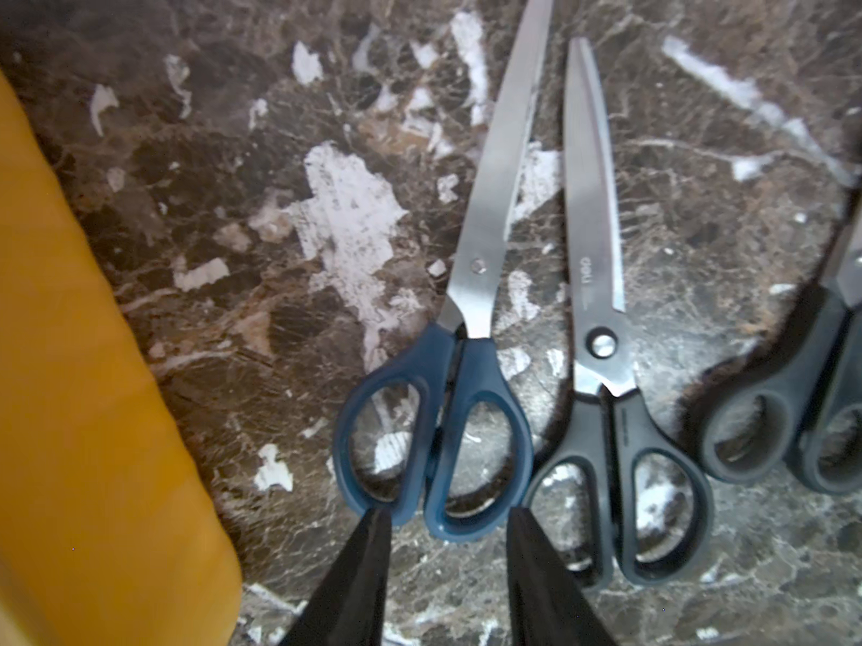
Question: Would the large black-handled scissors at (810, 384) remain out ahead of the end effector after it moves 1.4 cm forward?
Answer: yep

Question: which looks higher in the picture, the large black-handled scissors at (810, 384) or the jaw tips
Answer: the large black-handled scissors at (810, 384)

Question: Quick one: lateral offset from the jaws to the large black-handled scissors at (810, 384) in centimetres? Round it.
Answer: 12 cm to the right

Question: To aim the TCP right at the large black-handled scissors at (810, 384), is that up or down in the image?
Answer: up

